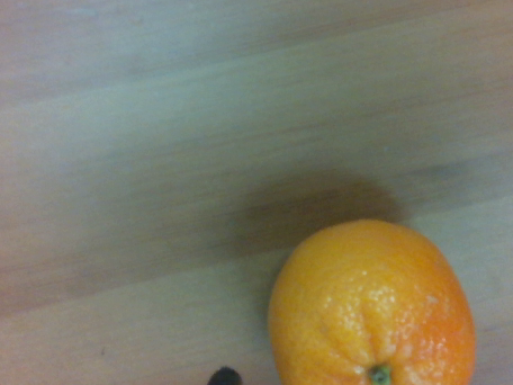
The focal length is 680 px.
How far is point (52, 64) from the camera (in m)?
0.184
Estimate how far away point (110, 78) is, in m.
0.185
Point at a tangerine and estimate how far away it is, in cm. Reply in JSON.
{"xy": [371, 318], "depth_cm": 15.1}
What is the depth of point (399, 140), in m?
0.191
